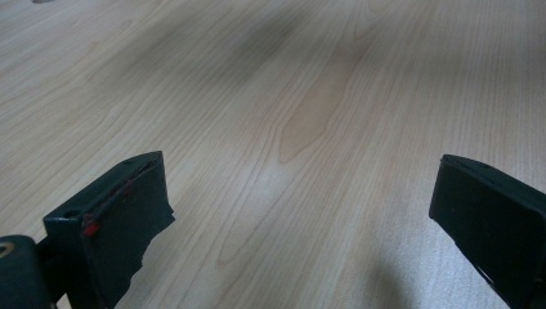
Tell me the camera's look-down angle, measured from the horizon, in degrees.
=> 51
